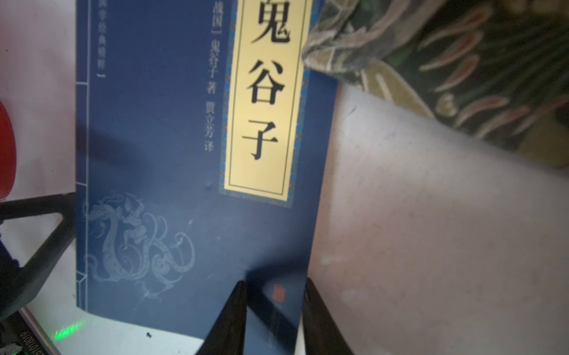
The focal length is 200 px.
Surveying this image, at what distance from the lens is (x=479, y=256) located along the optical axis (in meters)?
0.071

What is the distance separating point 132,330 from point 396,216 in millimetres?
189

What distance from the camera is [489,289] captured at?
71 mm

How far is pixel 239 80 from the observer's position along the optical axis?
0.086 m

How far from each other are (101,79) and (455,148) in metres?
0.159

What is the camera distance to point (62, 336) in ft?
0.616

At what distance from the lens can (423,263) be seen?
0.077m

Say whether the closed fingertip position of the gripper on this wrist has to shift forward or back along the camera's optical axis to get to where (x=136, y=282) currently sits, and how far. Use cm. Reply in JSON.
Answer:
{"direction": "forward", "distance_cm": 2.0}

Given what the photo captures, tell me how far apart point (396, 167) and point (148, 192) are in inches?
4.57

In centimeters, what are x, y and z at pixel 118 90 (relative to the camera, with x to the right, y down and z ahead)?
(-7.8, -4.0, 10.0)

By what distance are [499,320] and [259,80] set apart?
122 mm

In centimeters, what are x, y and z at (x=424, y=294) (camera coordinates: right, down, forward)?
(5.9, 4.3, 7.8)

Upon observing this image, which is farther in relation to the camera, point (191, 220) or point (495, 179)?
point (191, 220)

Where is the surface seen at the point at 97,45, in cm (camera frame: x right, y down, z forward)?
(-8.9, -6.2, 9.9)

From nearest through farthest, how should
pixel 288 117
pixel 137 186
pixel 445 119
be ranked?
pixel 445 119 → pixel 288 117 → pixel 137 186

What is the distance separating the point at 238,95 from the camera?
0.285 ft

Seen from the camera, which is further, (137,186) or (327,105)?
(137,186)

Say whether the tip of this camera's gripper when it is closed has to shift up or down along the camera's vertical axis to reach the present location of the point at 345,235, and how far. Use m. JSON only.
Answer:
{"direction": "up", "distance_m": 0.027}

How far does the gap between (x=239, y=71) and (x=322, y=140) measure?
0.045 meters

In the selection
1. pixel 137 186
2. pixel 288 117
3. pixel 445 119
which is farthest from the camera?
pixel 137 186

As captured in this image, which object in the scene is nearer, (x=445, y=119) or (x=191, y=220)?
(x=445, y=119)

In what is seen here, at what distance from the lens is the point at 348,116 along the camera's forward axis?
0.270 feet

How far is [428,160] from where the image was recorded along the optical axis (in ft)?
0.242

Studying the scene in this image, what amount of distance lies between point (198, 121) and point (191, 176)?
2.5 centimetres

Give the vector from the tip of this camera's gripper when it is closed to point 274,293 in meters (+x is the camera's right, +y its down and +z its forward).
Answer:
(-0.001, 0.001, 0.000)

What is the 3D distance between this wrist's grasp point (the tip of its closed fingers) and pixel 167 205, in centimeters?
6.7

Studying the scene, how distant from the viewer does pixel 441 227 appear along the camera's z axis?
7.4cm
